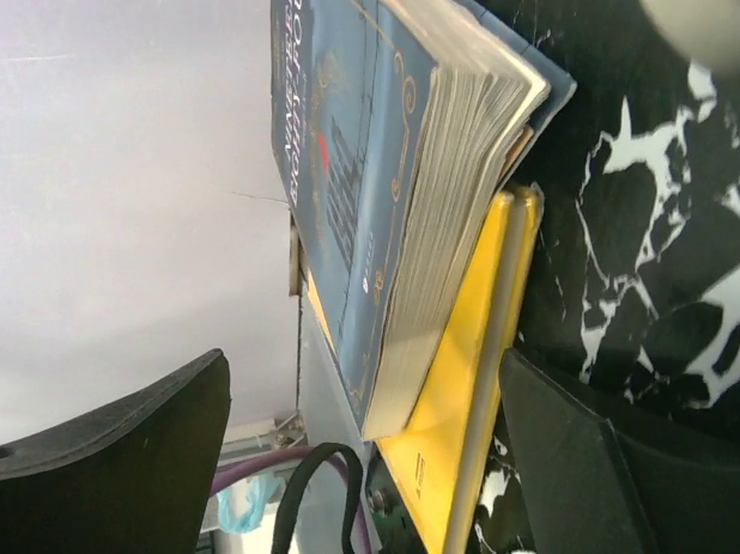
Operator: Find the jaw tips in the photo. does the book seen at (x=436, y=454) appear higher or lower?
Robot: lower
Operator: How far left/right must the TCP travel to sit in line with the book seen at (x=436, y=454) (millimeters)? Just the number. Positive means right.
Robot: 29
